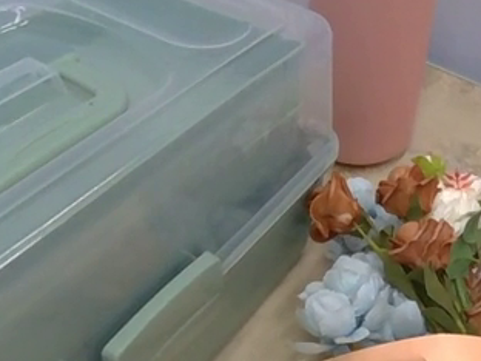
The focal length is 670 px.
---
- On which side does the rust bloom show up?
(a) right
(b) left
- a
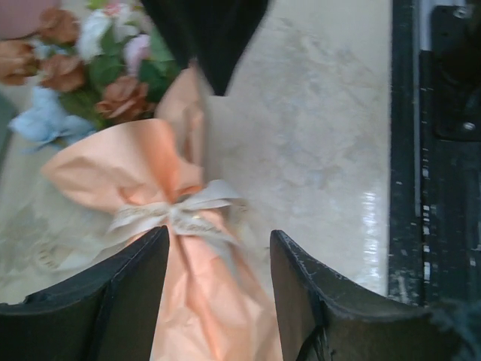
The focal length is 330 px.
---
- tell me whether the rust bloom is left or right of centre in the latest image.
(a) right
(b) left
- b
